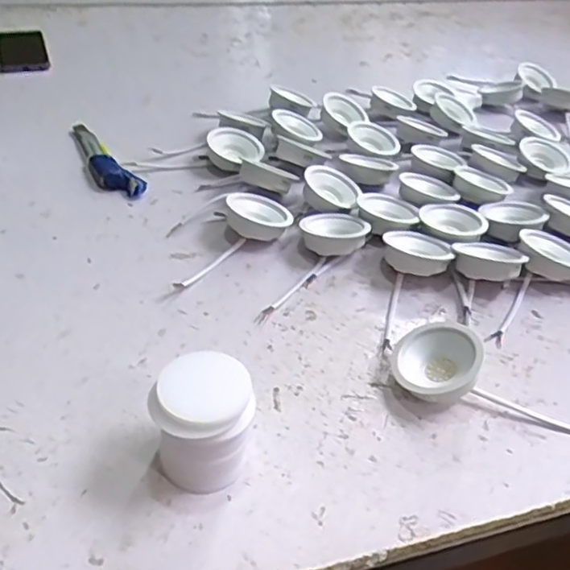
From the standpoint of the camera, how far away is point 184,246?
0.634 meters

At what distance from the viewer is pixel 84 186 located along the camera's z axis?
71.7 centimetres

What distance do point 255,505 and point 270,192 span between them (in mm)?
383

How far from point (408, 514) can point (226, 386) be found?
0.150m

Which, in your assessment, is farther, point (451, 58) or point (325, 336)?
point (451, 58)

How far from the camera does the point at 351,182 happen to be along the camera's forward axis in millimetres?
717

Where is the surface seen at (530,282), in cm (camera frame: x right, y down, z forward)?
(25.0, -0.3, 61.9)

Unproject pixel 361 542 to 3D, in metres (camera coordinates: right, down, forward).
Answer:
(0.050, 0.166, 0.391)

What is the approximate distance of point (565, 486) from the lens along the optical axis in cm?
43.5

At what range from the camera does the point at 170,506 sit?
40.2cm

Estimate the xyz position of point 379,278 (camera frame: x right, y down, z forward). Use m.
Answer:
(0.096, -0.006, 0.615)

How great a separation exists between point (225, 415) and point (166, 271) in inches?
9.80

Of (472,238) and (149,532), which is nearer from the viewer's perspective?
(149,532)

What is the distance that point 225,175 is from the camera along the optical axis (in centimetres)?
74.9

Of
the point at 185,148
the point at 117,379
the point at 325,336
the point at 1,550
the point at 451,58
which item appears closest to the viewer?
the point at 1,550

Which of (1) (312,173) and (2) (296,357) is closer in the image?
(2) (296,357)

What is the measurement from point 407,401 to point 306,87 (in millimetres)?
699

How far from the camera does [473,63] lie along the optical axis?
3.880 ft

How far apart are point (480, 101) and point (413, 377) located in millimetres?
649

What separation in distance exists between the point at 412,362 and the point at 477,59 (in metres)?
0.902

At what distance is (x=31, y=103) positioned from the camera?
88.5 centimetres

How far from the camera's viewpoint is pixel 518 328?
570 millimetres

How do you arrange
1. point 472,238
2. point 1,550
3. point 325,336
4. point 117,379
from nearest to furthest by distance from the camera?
point 1,550 → point 117,379 → point 325,336 → point 472,238
